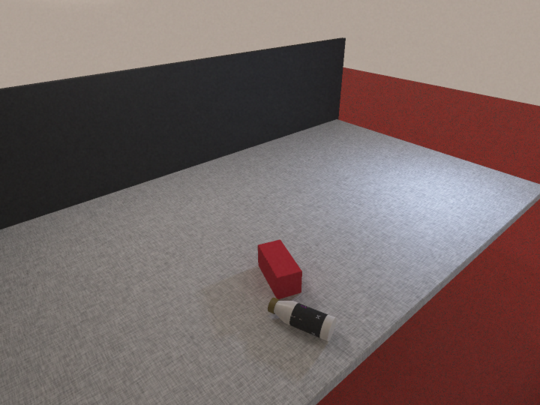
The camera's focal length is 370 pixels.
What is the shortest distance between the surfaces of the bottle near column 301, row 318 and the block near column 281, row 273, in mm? 21
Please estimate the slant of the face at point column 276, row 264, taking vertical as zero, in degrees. 90
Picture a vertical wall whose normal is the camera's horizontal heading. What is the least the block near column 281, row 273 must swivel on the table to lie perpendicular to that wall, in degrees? 21
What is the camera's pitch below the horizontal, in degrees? 31
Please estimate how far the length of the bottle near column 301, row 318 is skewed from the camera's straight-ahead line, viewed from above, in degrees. 61
